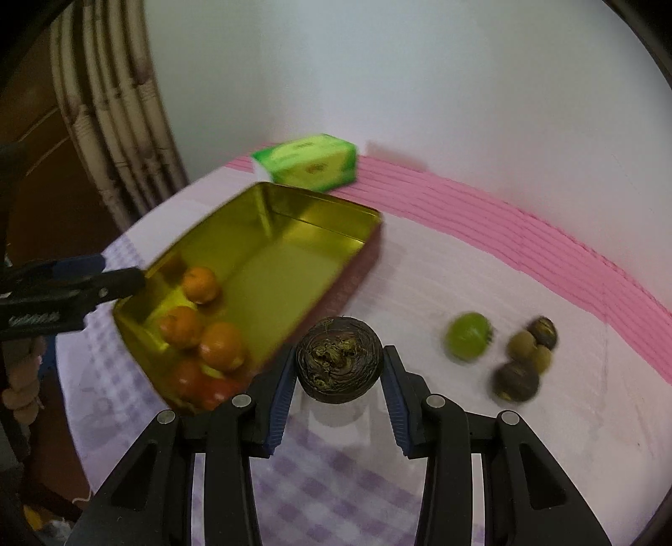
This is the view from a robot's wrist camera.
- the green fruit at column 470, row 332 distance from the dark brown fruit at column 339, row 355 (inches): 4.6
- the gold tray at column 288, row 255 distance from the pink striped cloth at column 537, row 249 (inches): 12.4
- the dark brown fruit at column 339, row 355 width across (inches): 1.4
- the dark brown fruit at column 339, row 355 or the green fruit at column 470, row 332 nearer camera: dark brown fruit
